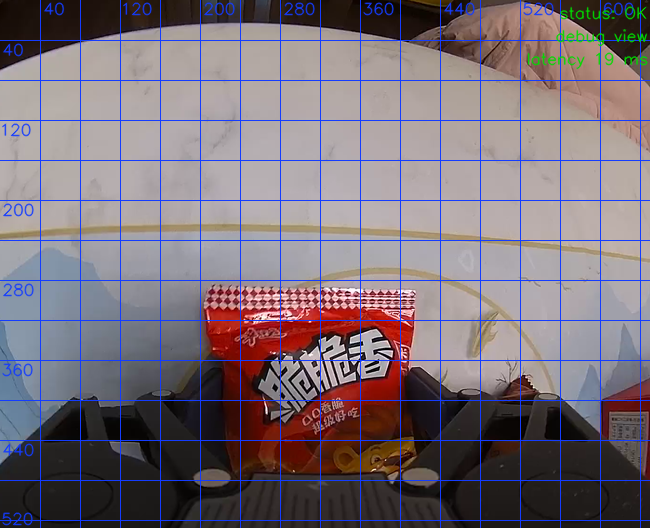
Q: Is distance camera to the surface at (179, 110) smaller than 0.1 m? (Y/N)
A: N.
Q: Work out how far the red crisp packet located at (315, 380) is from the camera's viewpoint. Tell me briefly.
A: 0.130 m or so.
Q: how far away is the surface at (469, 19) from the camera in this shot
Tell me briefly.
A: Its depth is about 0.426 m.
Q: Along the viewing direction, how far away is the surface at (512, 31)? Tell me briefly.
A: The camera is 0.396 m from the surface at (512, 31).
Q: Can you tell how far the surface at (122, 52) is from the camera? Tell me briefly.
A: Somewhere near 0.212 m.
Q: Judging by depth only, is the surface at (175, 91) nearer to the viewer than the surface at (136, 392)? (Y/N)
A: N.
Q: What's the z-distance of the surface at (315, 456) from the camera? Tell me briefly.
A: I'd estimate 0.120 m.
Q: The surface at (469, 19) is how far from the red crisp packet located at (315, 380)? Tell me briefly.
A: roughly 0.574 m
